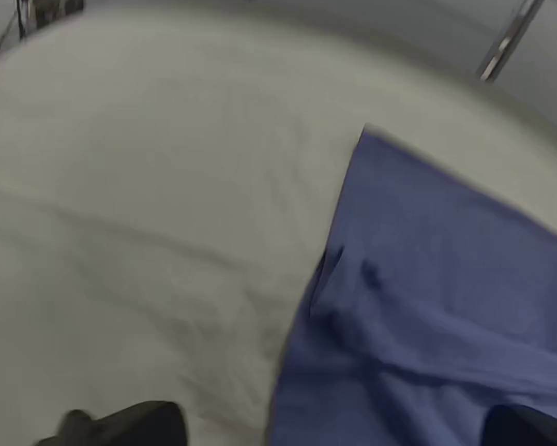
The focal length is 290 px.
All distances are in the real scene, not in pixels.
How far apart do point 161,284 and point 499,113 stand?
71.4cm

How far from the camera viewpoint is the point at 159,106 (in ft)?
0.873

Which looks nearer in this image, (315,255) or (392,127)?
(315,255)

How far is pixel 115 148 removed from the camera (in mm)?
221

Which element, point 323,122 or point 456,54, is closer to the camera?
point 323,122

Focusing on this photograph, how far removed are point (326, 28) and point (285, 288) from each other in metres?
0.676

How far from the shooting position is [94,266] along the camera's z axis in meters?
0.156

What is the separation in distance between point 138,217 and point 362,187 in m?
0.167

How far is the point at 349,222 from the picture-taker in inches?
8.08

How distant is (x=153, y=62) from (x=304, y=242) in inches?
12.84

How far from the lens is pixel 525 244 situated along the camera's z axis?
22.9 centimetres

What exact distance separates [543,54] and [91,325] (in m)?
1.441

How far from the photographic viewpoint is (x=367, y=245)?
194 millimetres

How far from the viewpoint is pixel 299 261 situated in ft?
0.582

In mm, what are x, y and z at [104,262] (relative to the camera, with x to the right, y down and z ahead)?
(-105, 19, 158)

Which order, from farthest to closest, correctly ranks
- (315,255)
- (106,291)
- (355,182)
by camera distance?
1. (355,182)
2. (315,255)
3. (106,291)

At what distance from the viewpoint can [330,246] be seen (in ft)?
0.615

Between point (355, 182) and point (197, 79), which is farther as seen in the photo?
point (197, 79)

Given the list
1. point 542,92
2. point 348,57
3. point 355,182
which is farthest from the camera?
point 542,92

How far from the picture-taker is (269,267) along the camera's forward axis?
0.563 ft

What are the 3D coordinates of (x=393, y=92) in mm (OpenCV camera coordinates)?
(159, -199, 389)

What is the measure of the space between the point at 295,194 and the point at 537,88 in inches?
51.24

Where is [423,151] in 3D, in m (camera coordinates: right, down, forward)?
(0.154, -0.083, 0.291)
